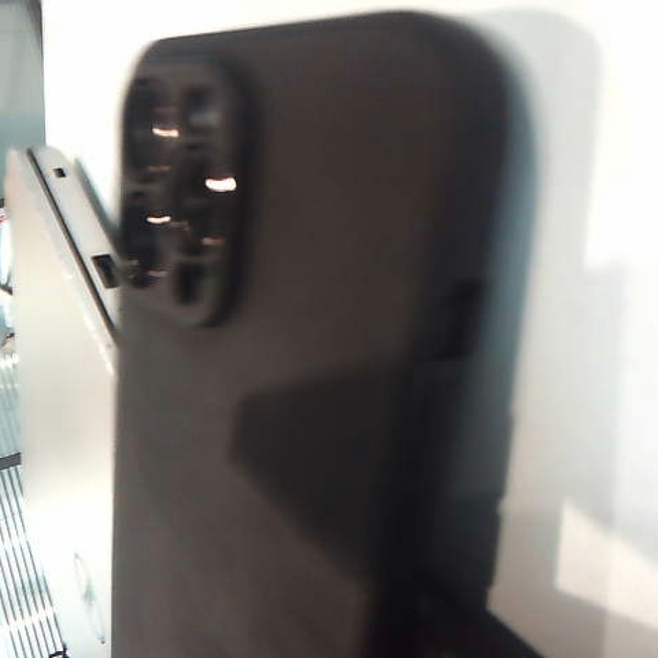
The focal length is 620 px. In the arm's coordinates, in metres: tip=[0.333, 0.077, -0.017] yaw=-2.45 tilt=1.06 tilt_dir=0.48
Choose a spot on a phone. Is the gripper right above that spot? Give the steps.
Phone: at (311, 165)
Where the gripper would land: (261, 541)
Offset right in the image ≈ 0.004 m
Offset up in the image ≈ 0.061 m
Image right, in the arm's axes = (cos(yaw), sin(yaw)) = (cos(-2.45), sin(-2.45)) = (-0.770, -0.638)
Image up, in the arm's axes = (-sin(yaw), cos(yaw)) = (0.638, -0.770)
Move = offset right × image right + offset up × image up = 0.004 × (-0.770, -0.638) + 0.061 × (0.638, -0.770) = (0.036, -0.050) m
New position = tip + move = (0.333, 0.077) + (0.036, -0.050) = (0.369, 0.027) m
Length of the move = √(0.036² + (-0.050)²) = 0.062 m
Lined up (within 0.02 m)? 0.062 ≥ 0.02, so no
